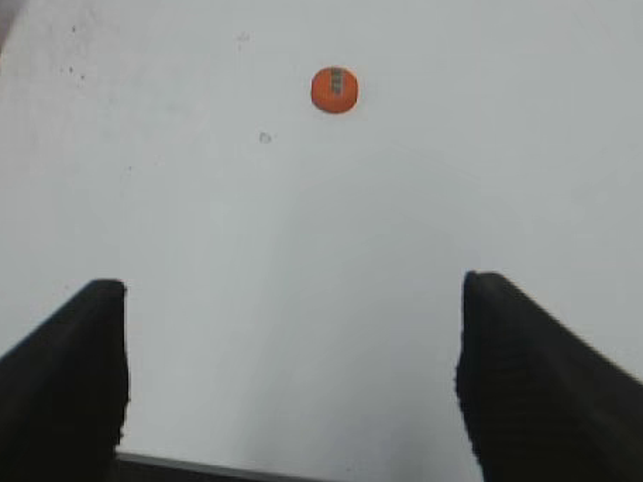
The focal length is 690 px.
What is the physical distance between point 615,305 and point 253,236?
19.4 cm

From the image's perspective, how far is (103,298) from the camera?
0.352 feet

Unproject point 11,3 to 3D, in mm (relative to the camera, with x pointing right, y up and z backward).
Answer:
(-206, 158, -448)

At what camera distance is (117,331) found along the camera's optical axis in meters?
0.112

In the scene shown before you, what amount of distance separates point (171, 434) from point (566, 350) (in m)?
0.260

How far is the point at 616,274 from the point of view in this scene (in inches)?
14.97

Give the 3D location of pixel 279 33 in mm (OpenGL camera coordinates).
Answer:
(-28, 139, -453)

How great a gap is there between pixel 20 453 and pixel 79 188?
32.6 centimetres

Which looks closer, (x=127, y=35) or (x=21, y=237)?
(x=21, y=237)

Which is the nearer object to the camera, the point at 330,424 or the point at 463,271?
the point at 330,424

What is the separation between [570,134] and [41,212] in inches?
12.32

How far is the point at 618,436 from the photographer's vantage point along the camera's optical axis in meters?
0.075

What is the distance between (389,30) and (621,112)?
0.513ft

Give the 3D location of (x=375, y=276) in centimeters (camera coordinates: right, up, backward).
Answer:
(2.9, -1.9, -37.0)

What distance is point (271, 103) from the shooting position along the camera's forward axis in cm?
42.3

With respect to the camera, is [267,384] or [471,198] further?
[471,198]

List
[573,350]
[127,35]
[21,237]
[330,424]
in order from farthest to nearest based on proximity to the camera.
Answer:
[127,35] > [21,237] > [330,424] > [573,350]

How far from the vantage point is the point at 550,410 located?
87 millimetres

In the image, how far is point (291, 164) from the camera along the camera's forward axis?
401 mm

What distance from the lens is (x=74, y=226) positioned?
37.0 centimetres

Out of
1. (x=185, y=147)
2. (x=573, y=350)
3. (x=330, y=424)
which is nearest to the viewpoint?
(x=573, y=350)

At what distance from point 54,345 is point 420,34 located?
1.352 ft

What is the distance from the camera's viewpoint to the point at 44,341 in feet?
0.311
